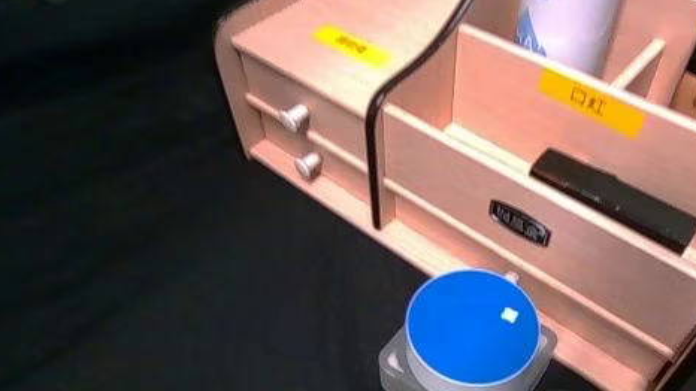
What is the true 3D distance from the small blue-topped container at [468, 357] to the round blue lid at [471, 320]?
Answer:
roughly 1.7 cm
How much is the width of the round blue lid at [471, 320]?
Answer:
roughly 5.2 cm
